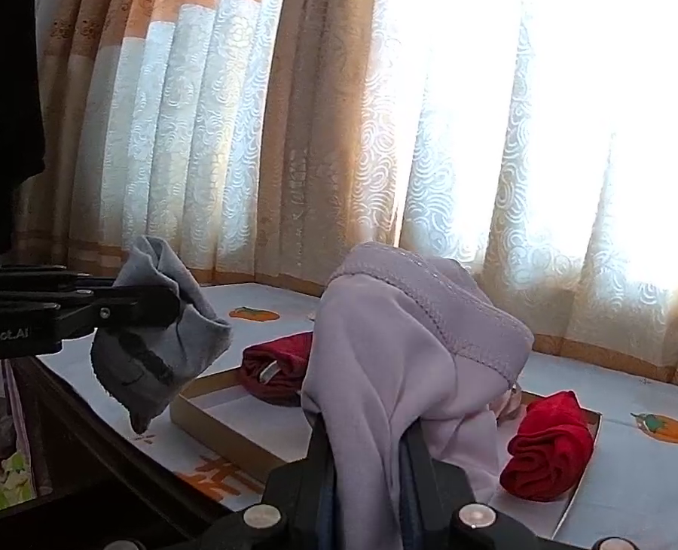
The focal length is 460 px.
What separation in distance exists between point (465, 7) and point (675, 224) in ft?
1.45

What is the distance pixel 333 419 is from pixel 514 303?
0.59 meters

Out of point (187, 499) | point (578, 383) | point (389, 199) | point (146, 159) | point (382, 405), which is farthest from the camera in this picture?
point (146, 159)

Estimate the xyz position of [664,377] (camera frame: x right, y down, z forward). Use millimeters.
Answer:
(435, 130, 498)

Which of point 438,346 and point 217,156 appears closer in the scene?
point 438,346

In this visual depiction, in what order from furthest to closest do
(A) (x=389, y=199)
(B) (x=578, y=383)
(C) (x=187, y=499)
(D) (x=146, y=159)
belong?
(D) (x=146, y=159), (A) (x=389, y=199), (B) (x=578, y=383), (C) (x=187, y=499)

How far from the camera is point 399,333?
0.366 ft

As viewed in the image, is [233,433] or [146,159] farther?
[146,159]

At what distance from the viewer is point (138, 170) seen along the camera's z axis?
1056mm

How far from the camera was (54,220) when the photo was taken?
1.34 meters

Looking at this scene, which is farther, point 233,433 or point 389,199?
point 389,199

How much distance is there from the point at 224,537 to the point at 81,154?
1510 mm

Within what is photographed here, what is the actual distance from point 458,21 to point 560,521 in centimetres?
67.3

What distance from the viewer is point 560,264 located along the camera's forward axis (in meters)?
0.59

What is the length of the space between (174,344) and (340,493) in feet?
0.68

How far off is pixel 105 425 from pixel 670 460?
1.461 ft

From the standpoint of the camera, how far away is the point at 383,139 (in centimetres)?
71.0

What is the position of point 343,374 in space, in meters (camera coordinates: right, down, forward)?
(0.001, 0.022, 0.103)

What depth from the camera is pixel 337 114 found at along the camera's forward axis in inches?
29.38

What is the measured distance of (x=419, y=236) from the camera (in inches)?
27.44

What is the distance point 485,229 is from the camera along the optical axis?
0.65m

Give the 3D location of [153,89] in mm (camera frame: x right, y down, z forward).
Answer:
(-460, -464, 1019)

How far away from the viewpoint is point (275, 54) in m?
0.81
